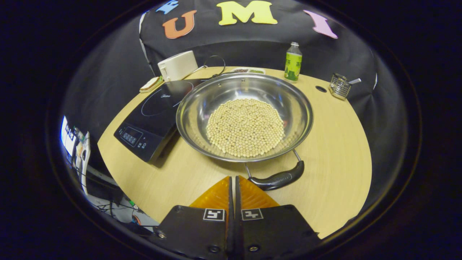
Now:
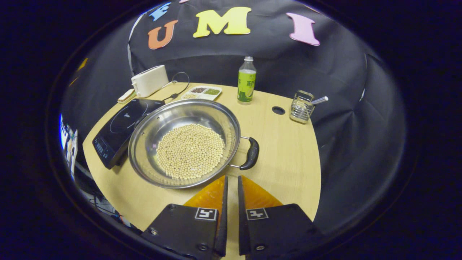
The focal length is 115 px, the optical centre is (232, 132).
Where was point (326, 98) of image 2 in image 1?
[359, 79]
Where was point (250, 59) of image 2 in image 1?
[296, 44]
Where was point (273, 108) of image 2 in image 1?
[316, 87]
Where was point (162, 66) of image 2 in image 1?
[190, 52]
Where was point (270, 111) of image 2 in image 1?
[315, 89]
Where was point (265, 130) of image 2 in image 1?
[321, 105]
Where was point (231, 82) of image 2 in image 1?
[268, 66]
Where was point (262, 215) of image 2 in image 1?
on the gripper
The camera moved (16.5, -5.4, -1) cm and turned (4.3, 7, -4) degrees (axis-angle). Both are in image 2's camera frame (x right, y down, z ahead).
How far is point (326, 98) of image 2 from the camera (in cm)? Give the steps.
In image 1: (359, 79)
Lens distortion: too large to triangulate
Depth by eye ≈ 24.1 cm
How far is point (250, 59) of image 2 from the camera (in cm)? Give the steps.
In image 1: (296, 44)
Lens distortion: too large to triangulate
Depth by eye ≈ 31.2 cm
